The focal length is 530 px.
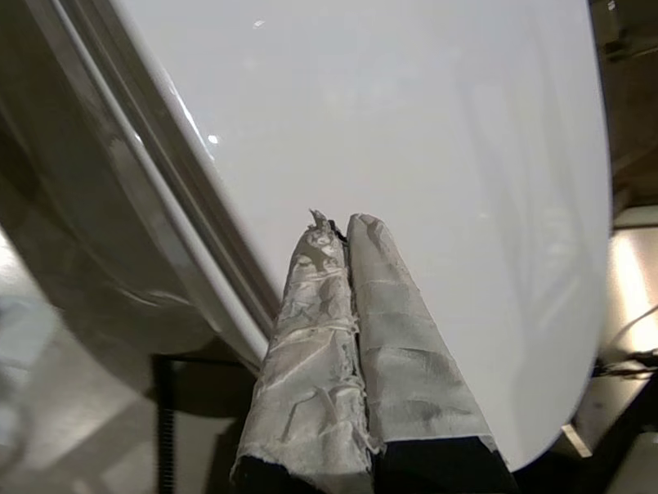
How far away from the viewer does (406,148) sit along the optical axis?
0.323 metres

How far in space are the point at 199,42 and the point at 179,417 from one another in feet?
1.802

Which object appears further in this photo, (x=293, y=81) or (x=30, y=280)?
(x=30, y=280)

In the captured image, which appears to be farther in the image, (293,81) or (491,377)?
(491,377)

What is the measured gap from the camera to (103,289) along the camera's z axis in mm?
637

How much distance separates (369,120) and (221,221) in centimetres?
10.6

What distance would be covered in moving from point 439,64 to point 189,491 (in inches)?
23.61

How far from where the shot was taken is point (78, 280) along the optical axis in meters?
0.623

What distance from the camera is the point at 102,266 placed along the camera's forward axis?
0.641m

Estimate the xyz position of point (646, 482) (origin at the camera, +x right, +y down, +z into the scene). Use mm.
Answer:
(248, 184, 422)

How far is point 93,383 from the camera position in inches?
24.58

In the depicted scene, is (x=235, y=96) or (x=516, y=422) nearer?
(x=235, y=96)

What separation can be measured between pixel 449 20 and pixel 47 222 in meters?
0.507

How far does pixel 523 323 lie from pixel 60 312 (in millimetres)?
511

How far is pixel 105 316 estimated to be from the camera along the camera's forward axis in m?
0.634

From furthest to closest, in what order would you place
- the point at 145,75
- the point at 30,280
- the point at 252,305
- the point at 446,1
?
the point at 30,280, the point at 446,1, the point at 252,305, the point at 145,75

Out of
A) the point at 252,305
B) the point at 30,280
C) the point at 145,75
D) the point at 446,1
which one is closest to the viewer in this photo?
the point at 145,75

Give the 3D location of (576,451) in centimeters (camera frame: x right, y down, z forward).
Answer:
(21.7, 18.1, 47.4)

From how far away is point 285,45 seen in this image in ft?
0.896

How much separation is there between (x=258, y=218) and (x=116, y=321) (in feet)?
1.498

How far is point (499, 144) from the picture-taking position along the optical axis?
1.243 feet

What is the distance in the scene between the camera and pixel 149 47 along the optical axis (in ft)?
0.751

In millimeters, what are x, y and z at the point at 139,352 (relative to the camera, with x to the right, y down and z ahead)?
(-242, 133, 653)
